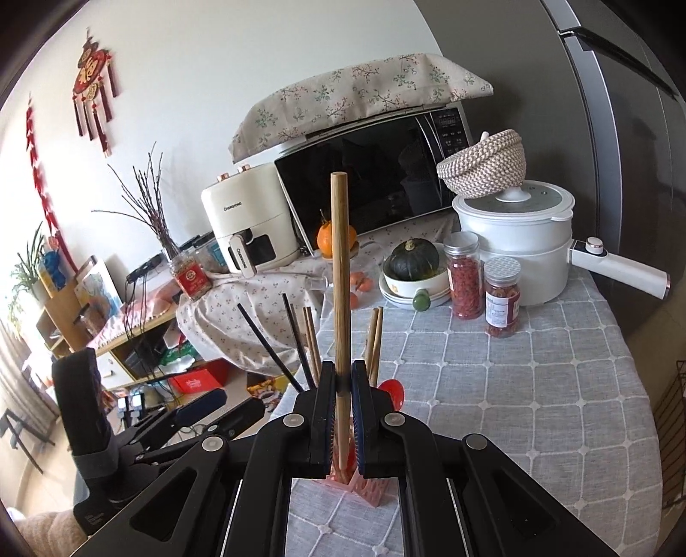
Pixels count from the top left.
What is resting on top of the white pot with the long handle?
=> a woven basket
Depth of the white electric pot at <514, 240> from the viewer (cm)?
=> Approximately 32.5 centimetres.
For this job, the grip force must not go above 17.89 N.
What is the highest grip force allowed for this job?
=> 17.89 N
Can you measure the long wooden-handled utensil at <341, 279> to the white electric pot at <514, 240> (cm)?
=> Close to 34.1 centimetres.
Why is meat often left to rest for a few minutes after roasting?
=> Resting lets the juices settle so the meat stays moist when it is cut.
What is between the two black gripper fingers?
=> a long wooden stick
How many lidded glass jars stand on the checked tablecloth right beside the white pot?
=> two
